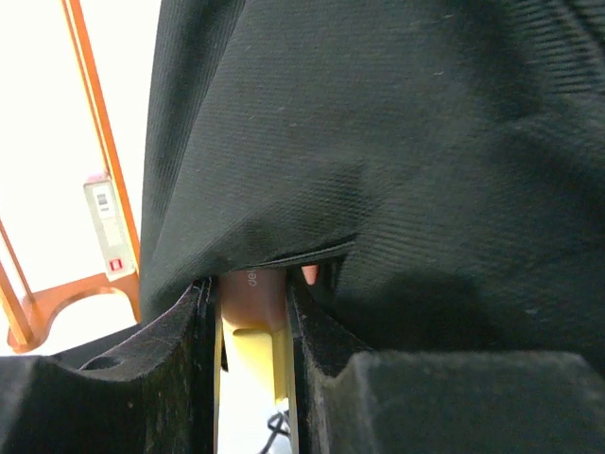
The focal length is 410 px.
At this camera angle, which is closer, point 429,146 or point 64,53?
point 429,146

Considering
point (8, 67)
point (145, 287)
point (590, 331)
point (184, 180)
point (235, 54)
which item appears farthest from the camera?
point (8, 67)

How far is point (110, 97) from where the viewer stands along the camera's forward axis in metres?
0.351

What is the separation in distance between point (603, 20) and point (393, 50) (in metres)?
0.034

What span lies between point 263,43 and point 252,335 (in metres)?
0.091

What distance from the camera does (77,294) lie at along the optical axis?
489 millimetres

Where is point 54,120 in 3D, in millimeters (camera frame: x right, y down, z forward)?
(-285, -122, 446)

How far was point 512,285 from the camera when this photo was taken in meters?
0.084

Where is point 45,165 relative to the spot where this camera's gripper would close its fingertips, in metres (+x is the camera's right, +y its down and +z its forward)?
(-0.285, -0.092, 0.309)

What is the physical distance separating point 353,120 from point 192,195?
56 mm

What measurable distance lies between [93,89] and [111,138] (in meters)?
0.044

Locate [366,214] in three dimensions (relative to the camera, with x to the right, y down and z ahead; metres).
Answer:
(0.015, -0.003, 0.099)

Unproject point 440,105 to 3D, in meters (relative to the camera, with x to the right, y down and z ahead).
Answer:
(0.027, -0.024, 0.084)

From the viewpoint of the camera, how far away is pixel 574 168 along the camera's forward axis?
7.5 centimetres

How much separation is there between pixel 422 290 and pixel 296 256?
0.035 meters

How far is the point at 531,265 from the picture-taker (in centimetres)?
8.2

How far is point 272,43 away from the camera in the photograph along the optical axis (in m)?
0.097

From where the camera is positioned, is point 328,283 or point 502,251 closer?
point 502,251

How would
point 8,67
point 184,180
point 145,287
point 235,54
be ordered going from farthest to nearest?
point 8,67
point 145,287
point 184,180
point 235,54

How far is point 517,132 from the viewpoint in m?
0.077

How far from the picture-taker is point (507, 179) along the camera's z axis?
0.080m

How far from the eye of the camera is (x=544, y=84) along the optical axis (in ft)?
0.240

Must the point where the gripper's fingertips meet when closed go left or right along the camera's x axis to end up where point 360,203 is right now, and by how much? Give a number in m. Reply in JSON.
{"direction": "right", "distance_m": 0.031}

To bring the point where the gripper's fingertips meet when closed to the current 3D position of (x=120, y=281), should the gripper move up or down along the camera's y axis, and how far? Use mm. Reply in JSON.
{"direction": "down", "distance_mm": 50}

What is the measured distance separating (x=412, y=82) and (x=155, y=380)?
0.073 meters

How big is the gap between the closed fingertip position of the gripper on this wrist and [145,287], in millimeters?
42

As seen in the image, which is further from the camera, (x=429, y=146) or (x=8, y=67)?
(x=8, y=67)
